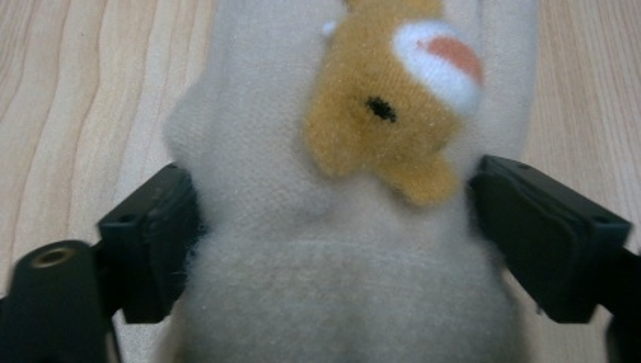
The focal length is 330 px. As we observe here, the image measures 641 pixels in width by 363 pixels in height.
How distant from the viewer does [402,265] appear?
73mm

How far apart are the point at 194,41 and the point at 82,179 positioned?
0.06 metres

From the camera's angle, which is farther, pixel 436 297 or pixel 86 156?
pixel 86 156

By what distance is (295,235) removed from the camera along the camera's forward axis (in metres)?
0.07

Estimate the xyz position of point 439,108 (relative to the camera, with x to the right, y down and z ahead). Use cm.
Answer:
(2.6, -1.6, 7.2)

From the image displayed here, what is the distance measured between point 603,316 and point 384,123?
77mm

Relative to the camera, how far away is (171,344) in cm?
8.4

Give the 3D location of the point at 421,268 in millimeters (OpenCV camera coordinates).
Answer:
(22, 19, 74)

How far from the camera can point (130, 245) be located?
0.06 metres

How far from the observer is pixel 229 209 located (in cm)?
7.8

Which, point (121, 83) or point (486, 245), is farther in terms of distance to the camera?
point (121, 83)

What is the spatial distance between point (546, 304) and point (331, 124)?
0.196 feet

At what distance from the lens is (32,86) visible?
0.11 m

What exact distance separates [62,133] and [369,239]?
0.11 metres

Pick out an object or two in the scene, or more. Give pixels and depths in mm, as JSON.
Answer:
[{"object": "glove", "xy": [289, 250], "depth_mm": 72}]

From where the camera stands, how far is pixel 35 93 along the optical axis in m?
0.11

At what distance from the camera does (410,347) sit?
6.6cm
